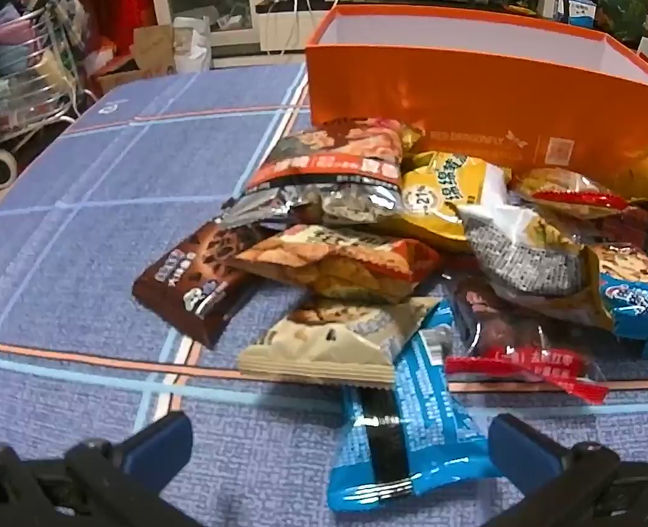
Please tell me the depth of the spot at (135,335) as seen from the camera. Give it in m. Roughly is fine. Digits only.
0.25

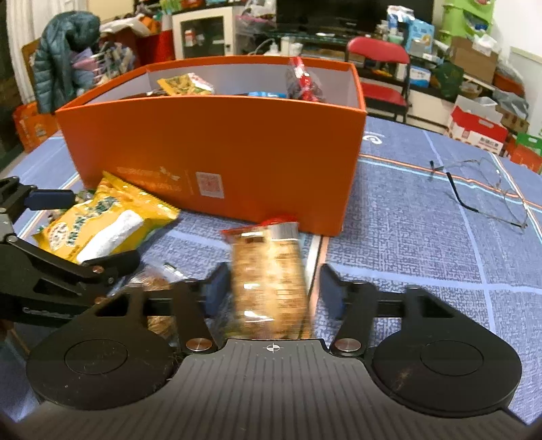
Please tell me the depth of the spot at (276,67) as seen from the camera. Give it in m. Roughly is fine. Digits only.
0.26

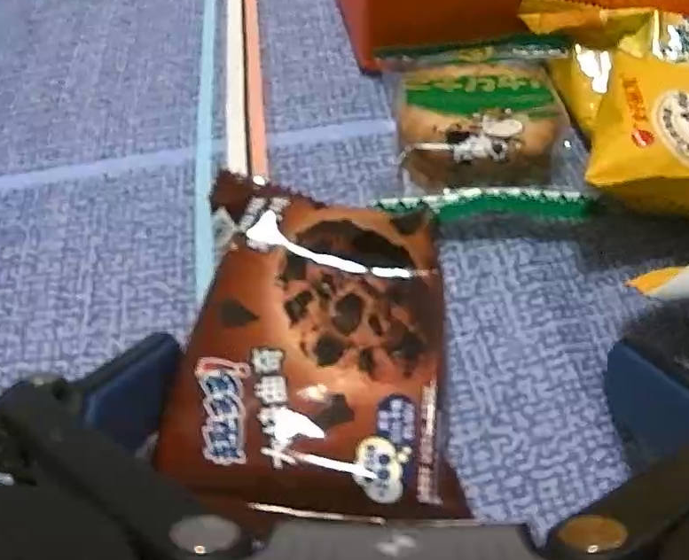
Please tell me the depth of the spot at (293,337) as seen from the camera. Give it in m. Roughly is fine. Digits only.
0.14

